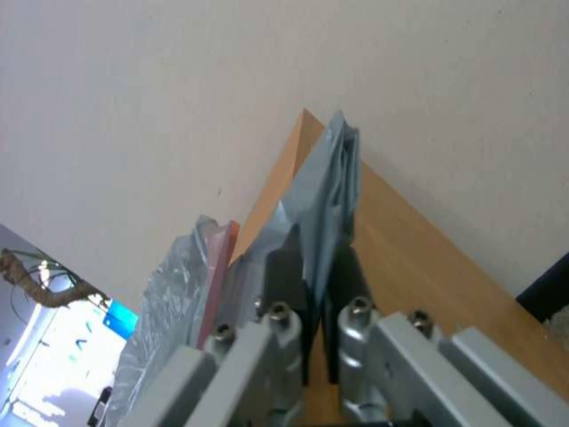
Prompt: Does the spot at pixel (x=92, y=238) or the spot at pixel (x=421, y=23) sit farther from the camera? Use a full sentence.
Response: Out of the spot at pixel (x=92, y=238) and the spot at pixel (x=421, y=23), the one further from the camera is the spot at pixel (x=92, y=238).

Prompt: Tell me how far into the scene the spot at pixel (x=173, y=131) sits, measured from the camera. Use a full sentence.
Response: The distance from the camera to the spot at pixel (x=173, y=131) is 38.3 centimetres.

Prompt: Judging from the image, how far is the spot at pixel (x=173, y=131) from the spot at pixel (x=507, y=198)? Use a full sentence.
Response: In the real scene, the spot at pixel (x=173, y=131) and the spot at pixel (x=507, y=198) are separated by 43.8 centimetres, point to point.

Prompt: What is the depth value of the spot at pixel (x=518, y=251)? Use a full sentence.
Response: From where the picture was taken, the spot at pixel (x=518, y=251) is about 38.8 centimetres away.

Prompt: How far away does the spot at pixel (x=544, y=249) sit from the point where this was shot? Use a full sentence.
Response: The spot at pixel (x=544, y=249) appears at a camera distance of 38.4 centimetres.

